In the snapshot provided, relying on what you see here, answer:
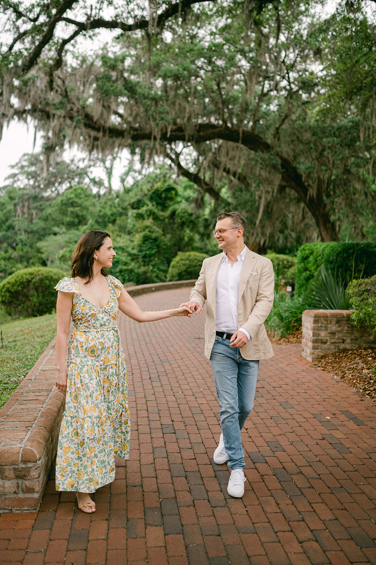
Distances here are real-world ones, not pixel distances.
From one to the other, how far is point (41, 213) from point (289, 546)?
41130 millimetres

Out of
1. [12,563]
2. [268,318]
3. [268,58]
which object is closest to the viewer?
[12,563]

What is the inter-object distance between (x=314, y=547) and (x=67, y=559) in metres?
1.39

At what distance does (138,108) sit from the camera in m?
13.3

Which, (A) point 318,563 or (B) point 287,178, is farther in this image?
(B) point 287,178

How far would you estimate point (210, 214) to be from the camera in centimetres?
2105

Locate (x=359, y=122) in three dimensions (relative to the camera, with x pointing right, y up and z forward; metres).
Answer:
(5.13, 4.76, 13.12)

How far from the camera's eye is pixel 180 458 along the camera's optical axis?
3615mm

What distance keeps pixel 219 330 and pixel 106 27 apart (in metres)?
9.24

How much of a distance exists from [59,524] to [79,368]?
37.1 inches

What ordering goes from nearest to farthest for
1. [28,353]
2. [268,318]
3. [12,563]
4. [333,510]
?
[12,563]
[333,510]
[28,353]
[268,318]

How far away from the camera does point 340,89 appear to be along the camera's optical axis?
10102 mm

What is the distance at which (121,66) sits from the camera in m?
12.9

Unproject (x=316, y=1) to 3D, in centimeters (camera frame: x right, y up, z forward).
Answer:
(313, 682, 1070)

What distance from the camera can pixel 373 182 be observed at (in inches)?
602

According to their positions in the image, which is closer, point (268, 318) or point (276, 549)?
point (276, 549)

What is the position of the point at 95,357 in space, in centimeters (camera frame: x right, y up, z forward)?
(-62, -50, 294)

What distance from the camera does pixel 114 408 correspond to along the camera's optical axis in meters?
3.06

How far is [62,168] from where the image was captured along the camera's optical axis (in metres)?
42.8

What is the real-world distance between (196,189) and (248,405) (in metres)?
21.1

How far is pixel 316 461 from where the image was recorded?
3.59 metres

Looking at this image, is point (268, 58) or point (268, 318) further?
point (268, 58)

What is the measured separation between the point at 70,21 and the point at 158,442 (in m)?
9.53
